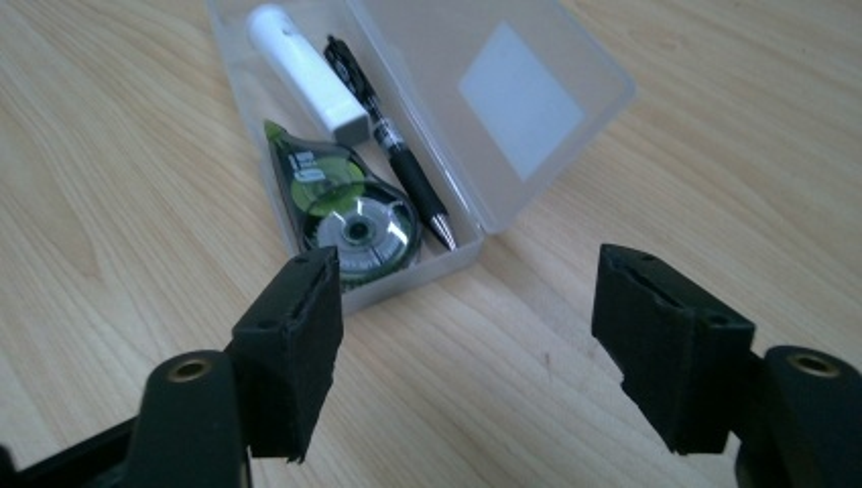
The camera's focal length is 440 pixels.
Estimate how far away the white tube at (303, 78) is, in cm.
20.5
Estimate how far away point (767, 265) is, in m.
0.188
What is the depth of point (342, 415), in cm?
15.7
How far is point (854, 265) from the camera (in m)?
0.189
